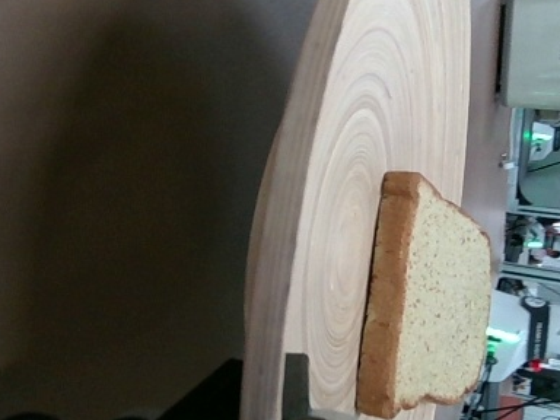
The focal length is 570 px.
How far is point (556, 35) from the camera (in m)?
1.096
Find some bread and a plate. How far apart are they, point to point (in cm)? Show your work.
Bread: at (430, 311), depth ≈ 26.1 cm
Plate: at (394, 136), depth ≈ 24.5 cm
Gap in the image plane ≈ 8.2 cm
Depth gap = 26.1 - 24.5 = 1.6 cm
Total distance = √(gap in the image plane² + depth gap²) = √(8.2² + 1.6²) = 8.4 cm
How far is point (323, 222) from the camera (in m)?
0.189
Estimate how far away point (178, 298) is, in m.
0.209
